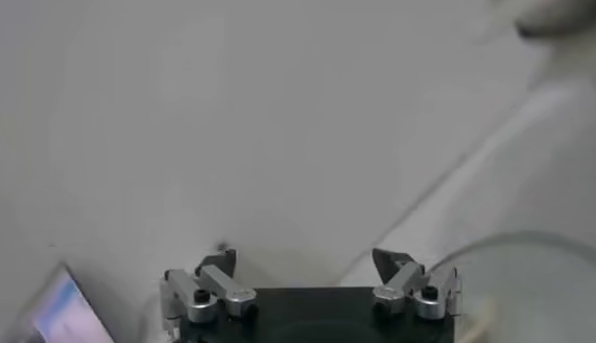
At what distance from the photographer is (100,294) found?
740 mm

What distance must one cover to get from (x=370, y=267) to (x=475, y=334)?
0.276m

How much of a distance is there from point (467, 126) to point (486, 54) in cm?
11.3

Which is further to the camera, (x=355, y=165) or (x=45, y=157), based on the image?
(x=45, y=157)

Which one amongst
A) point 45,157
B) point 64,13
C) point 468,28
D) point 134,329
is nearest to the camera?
point 468,28

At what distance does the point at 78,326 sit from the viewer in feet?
2.159

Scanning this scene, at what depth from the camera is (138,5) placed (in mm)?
591

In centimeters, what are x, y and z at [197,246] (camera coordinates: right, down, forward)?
(-20.3, 15.1, 68.6)

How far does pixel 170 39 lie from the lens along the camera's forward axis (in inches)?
23.35

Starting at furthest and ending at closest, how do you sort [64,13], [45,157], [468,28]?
[45,157] → [64,13] → [468,28]

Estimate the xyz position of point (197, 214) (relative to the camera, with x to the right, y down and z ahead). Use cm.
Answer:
(-19.8, 8.5, 66.9)

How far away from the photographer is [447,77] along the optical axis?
56.3 cm

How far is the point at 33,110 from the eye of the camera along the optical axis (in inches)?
25.83

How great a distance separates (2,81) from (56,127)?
0.136 m

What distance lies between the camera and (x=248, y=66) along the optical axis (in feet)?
1.934

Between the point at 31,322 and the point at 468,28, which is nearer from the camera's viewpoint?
the point at 468,28

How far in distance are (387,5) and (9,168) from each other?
2.631 feet

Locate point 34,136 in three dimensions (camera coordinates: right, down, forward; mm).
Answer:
(-531, -71, 669)

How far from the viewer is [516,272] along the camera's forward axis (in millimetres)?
338

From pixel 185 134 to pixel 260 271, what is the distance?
1.001 feet

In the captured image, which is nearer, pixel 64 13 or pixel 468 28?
pixel 468 28

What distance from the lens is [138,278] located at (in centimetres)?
72.1

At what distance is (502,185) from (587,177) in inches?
4.25
